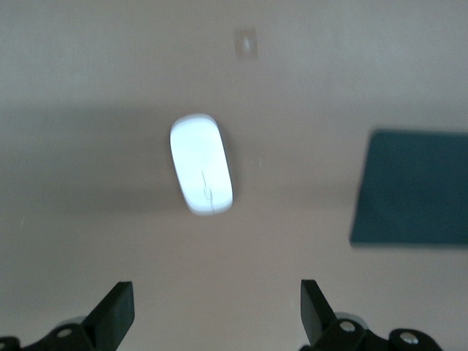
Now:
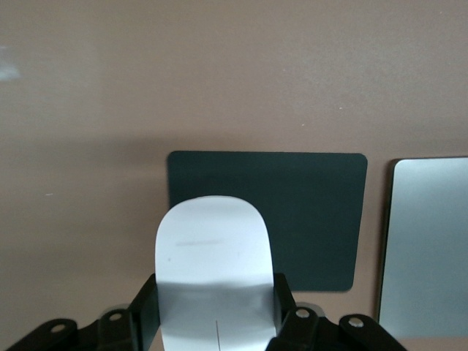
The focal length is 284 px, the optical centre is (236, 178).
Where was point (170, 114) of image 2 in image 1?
[382, 96]
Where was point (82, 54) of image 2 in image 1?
[320, 38]
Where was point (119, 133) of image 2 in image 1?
[335, 111]
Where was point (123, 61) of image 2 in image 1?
[354, 47]
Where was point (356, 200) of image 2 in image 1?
out of view
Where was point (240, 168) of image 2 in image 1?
[429, 145]
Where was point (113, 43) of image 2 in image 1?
[350, 30]
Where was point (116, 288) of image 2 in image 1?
[297, 247]
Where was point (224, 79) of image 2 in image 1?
[436, 68]
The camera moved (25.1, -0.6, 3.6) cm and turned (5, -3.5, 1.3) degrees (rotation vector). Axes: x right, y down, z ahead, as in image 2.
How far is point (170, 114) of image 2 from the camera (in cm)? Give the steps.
Match in image 1: (382, 96)
Lens distortion: small
Corrected for the turn = (382, 96) rotated by (-5, 3.5, -1.3) degrees = (399, 116)
Parallax in x = 399 − 170 = 229 px
Pixels from centre = 399 − 236 = 163 px
Depth = (focal length × move right − pixels from centre × move ahead) ÷ parallax = (284 × 25.1 − 163 × 3.6) ÷ 229 = (7128.4 − 586.8) ÷ 229 = 6541.6 ÷ 229 = 28.6 cm
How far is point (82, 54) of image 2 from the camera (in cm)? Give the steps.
Match in image 1: (320, 38)
Lens distortion: small
Corrected for the turn = (320, 38) rotated by (-5, 3.5, -1.3) degrees = (333, 63)
Parallax in x = 333 − 82 = 251 px
Pixels from centre = 333 − 236 = 97 px
Depth = (focal length × move right − pixels from centre × move ahead) ÷ parallax = (284 × 25.1 − 97 × 3.6) ÷ 251 = (7128.4 − 349.2) ÷ 251 = 6779.2 ÷ 251 = 27.0 cm
